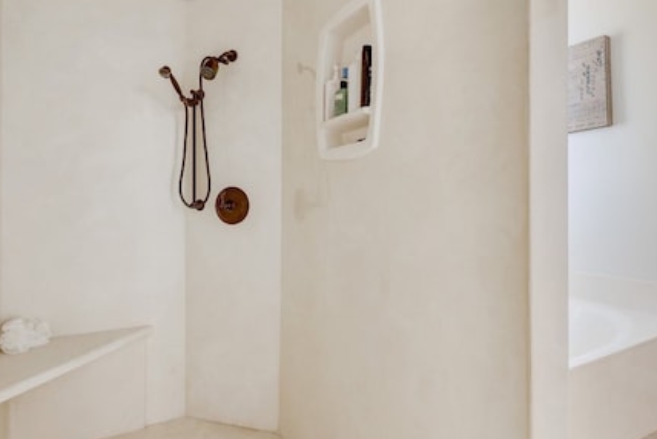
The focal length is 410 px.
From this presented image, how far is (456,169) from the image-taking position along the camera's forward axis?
3.33ft

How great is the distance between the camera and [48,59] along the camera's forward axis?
1.71 meters

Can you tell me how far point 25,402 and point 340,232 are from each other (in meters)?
1.56

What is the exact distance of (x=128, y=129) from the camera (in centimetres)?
190

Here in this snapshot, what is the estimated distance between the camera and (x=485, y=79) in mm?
941

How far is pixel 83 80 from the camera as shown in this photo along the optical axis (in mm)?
1792

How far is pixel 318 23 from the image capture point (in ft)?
5.28

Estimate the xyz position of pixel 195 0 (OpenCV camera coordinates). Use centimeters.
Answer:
(-66, -108, 201)

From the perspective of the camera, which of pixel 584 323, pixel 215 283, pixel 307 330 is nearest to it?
pixel 307 330

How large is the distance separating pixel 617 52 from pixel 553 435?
7.82 feet

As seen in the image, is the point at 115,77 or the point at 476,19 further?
the point at 115,77

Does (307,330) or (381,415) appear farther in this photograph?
(307,330)

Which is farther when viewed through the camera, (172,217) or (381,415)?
(172,217)

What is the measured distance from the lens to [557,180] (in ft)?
2.87

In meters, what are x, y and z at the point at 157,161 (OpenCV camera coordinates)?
(-0.84, -0.28, 1.99)

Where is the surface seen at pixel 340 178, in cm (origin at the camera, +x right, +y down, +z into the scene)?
(4, -15, 148)

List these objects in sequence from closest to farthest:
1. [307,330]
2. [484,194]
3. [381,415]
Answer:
[484,194] < [381,415] < [307,330]

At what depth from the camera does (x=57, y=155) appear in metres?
1.74

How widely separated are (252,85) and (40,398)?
169 centimetres

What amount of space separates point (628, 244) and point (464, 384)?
6.44 ft

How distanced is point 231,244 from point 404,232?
1065 mm

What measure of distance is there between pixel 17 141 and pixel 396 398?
1.76 m

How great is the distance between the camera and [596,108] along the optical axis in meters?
2.50
